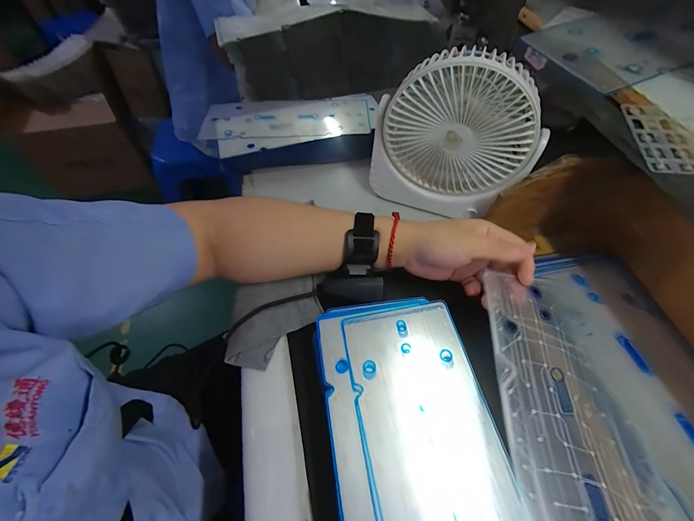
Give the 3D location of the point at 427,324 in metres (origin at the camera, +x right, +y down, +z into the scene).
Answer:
(0.081, 0.064, 0.305)

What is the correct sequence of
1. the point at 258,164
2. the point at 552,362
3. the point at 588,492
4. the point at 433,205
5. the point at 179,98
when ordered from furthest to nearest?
the point at 179,98, the point at 258,164, the point at 433,205, the point at 552,362, the point at 588,492

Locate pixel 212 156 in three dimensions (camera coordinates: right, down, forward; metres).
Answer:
(-0.466, -0.360, 1.054)

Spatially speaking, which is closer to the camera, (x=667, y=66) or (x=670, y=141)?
(x=670, y=141)

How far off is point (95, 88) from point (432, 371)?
173.6cm

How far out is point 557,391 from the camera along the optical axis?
0.248 meters

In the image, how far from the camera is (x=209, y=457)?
46.4cm

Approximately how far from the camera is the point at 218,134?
1.647ft

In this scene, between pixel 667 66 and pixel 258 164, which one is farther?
pixel 258 164

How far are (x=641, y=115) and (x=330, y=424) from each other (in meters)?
0.354

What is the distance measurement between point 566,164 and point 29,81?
73.61 inches

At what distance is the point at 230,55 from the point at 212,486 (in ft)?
2.301

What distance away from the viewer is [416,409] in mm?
265

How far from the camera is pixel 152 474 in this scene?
36.9cm

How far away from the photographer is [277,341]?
33.6 centimetres

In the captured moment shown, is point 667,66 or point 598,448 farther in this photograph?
point 667,66

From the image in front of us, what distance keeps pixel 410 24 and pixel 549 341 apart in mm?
630

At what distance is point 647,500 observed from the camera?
21.3 cm

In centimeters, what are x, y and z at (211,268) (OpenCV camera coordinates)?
(-15.9, 1.0, 35.9)

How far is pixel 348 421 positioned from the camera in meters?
0.263

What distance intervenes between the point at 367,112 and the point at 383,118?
19.9 centimetres

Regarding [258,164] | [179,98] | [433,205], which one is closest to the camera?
[433,205]

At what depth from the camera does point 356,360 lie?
28.6 cm
